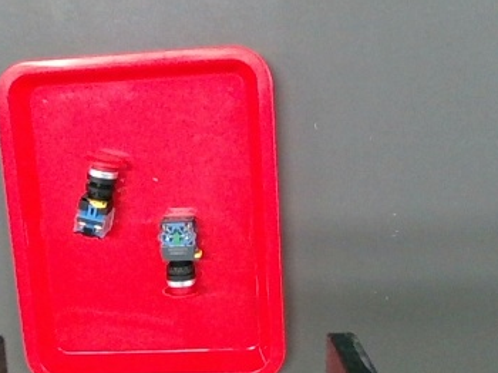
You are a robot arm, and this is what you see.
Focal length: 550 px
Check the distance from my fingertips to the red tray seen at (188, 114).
15.6 inches.
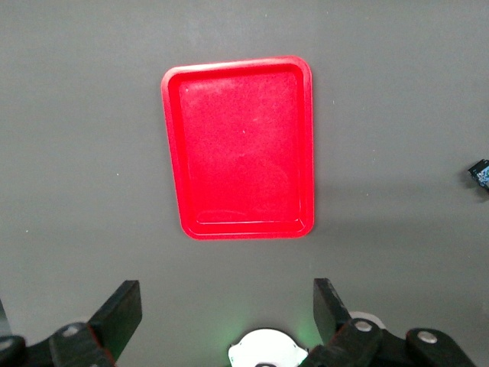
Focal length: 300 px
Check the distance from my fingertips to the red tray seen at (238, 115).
17.2 inches.
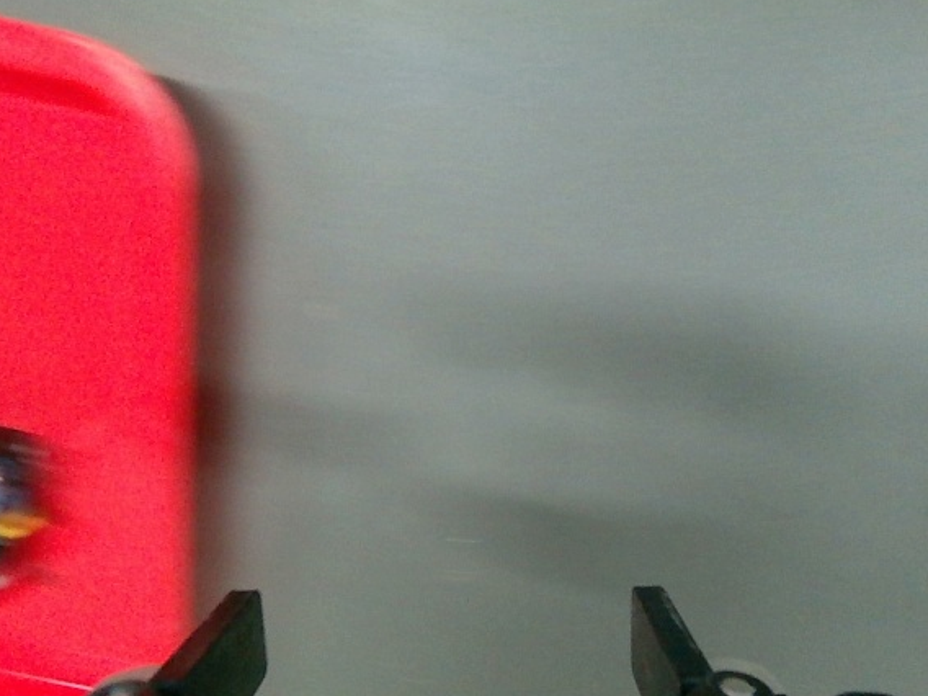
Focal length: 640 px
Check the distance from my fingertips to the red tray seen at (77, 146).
8.7 inches.
